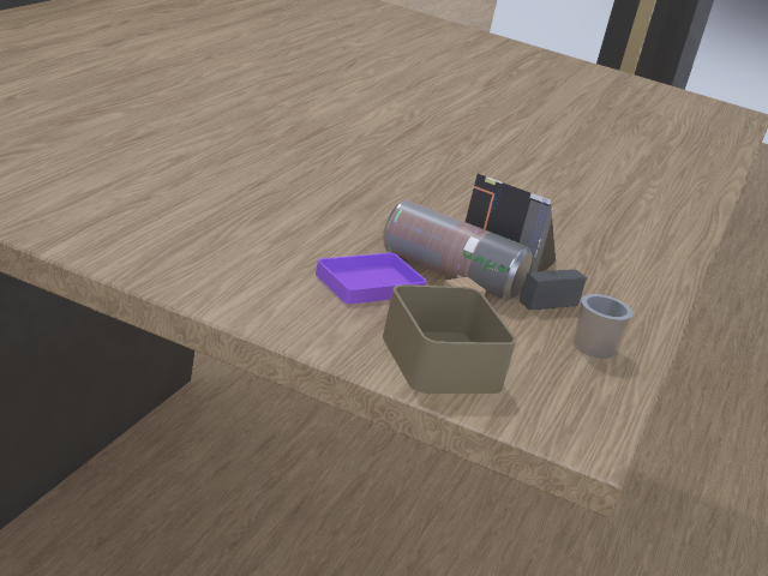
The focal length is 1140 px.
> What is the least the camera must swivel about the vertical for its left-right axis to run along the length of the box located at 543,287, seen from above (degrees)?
29°
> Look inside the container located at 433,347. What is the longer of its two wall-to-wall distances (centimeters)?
8.8 centimetres
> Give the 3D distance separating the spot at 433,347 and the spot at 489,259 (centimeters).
19.2 centimetres
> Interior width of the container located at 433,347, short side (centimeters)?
7.4 centimetres
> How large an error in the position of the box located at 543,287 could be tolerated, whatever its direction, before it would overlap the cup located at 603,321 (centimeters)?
4.8 centimetres
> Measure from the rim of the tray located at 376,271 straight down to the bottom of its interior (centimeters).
1.2 centimetres
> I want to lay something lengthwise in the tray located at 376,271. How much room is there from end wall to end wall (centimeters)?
8.0 centimetres
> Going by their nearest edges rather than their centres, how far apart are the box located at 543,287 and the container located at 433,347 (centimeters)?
9.6 centimetres
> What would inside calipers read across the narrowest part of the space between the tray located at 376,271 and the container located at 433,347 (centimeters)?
5.1 centimetres
